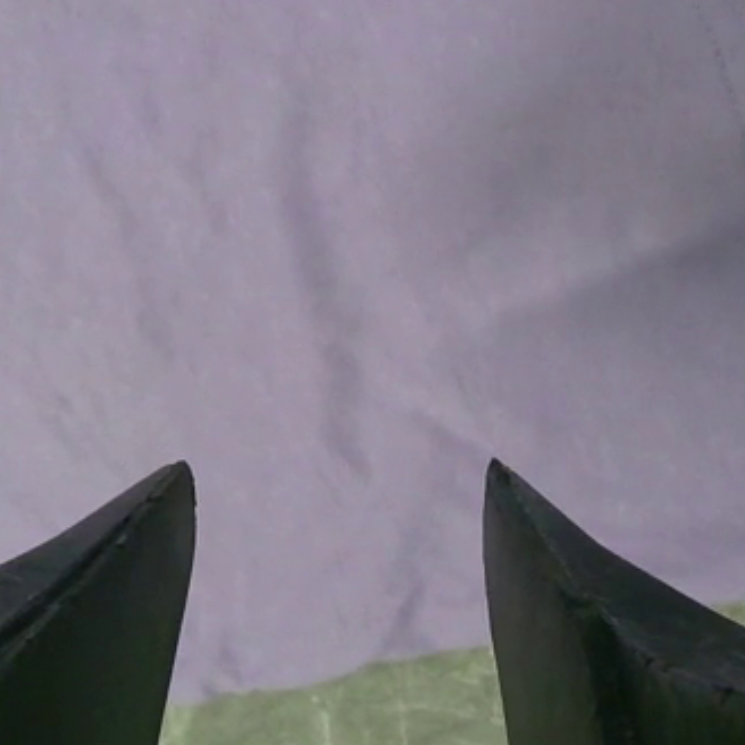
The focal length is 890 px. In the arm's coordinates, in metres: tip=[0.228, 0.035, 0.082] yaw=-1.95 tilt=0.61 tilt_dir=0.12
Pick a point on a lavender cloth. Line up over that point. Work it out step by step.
Lavender cloth: pixel (327, 173)
Where the gripper would land: (444, 356)
Gap right in the picture ≈ -0.029 m
Gap up in the picture ≈ 0.042 m
Picture right, in the arm's axes = (cos(yaw), sin(yaw)) = (cos(-1.95), sin(-1.95)) = (-0.370, -0.929)
Picture up, in the arm's axes = (-sin(yaw), cos(yaw)) = (0.929, -0.370)
Move = gap right · picture right + gap up · picture up = -0.029 · (-0.370, -0.929) + 0.042 · (0.929, -0.370) = (0.050, 0.011) m
Goal = tip + move = (0.228, 0.035) + (0.050, 0.011) = (0.278, 0.046) m
Distance to move = √(0.050² + 0.011²) = 0.051 m
Lined up already (within 0.02 m)? 0.051 ≥ 0.02, so no
